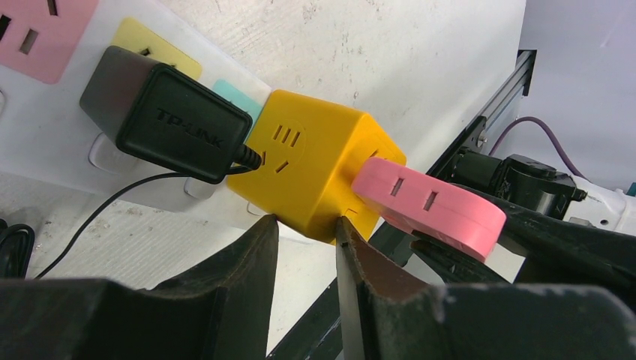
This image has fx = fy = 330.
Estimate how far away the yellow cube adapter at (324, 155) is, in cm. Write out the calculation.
Physical size ≈ 5.7 cm
Edge pixels: (289, 227), (348, 107)
Apparent size = sqrt((348 - 289)^2 + (227 - 107)^2) = 134 px
Distance = focal length * physical size / apparent size = 330 * 5.7 / 134 = 14.0 cm
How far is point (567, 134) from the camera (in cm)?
64.4
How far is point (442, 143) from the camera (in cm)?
43.5
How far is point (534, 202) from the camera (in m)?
0.38
